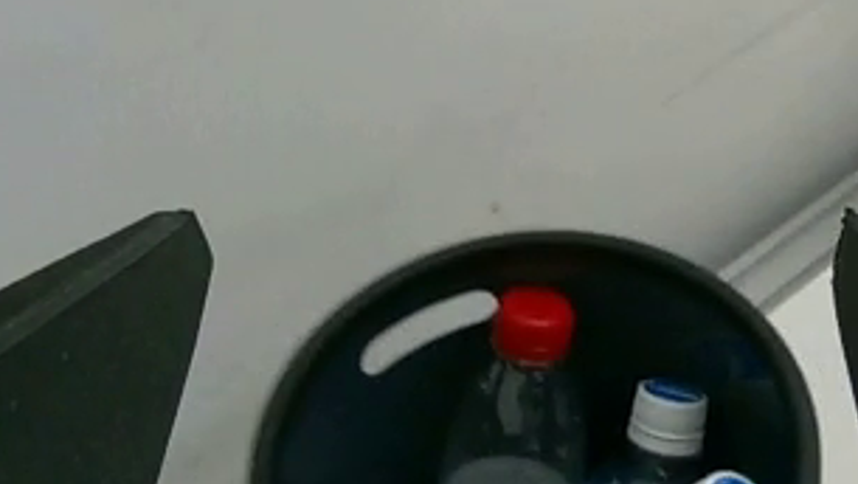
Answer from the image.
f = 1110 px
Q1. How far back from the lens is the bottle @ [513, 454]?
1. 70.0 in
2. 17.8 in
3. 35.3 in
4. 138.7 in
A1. 2. 17.8 in

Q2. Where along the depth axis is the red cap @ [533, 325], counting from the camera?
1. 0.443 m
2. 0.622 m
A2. 1. 0.443 m

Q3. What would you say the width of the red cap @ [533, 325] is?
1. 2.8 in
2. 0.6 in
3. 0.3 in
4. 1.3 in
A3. 4. 1.3 in

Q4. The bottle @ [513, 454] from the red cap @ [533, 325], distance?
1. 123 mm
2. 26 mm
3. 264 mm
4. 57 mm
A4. 4. 57 mm

